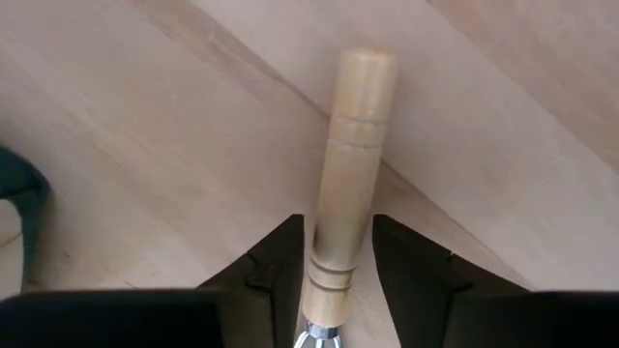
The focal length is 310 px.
The lateral offset of the hand rake near [350, 184] from the gripper fingertips is 2 mm to the right.
